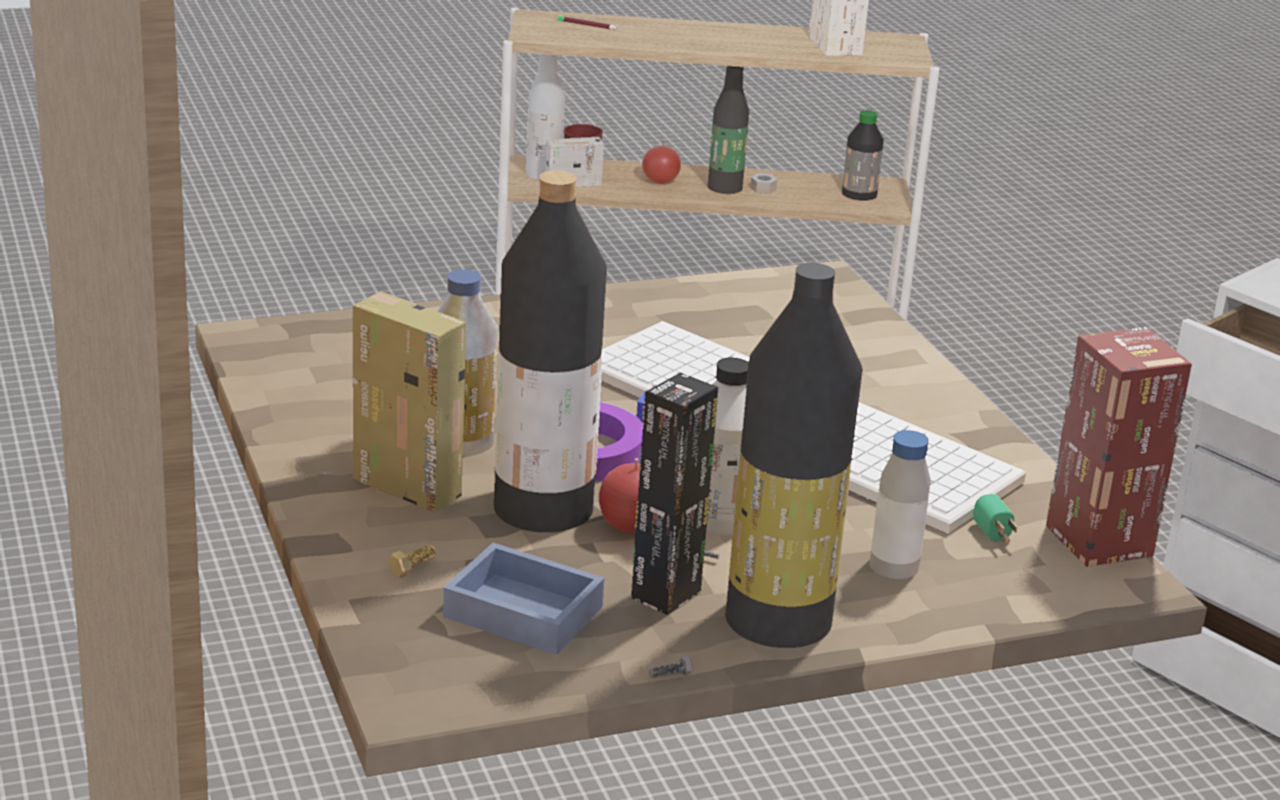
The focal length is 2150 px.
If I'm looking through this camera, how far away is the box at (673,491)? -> approx. 1.69 meters
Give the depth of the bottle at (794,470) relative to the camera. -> approx. 1.64 meters
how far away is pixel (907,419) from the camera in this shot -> approx. 2.08 meters
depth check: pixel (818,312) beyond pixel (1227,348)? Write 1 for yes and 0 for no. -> 0
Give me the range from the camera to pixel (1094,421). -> approx. 1.81 meters
